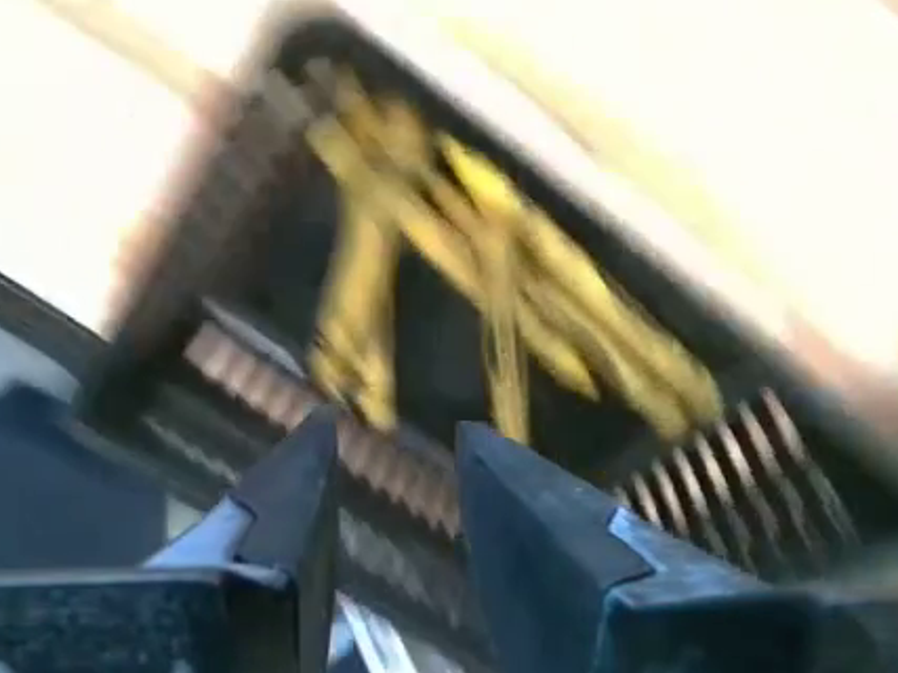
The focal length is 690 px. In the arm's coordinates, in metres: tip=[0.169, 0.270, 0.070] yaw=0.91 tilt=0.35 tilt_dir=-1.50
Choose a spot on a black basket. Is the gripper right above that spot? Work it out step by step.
Black basket: at (451, 375)
Spot straight below the gripper: (470, 247)
Gap right in the picture ~ -0.002 m
Gap up in the picture ~ -0.042 m
Picture right, in the arm's axes = (cos(yaw), sin(yaw)) = (cos(0.91), sin(0.91)) = (0.614, 0.790)
Picture up, in the arm's axes = (-sin(yaw), cos(yaw)) = (-0.790, 0.614)
Move = gap right * picture right + gap up * picture up = -0.002 * (0.614, 0.790) + (-0.042) * (-0.790, 0.614) = (0.032, -0.027) m
Goal = tip + move = (0.169, 0.270) + (0.032, -0.027) = (0.201, 0.243) m
Distance to move = sqrt(0.032**2 + (-0.027)**2) = 0.042 m
Lined up (within 0.02 m)? 0.042 >= 0.02, so no
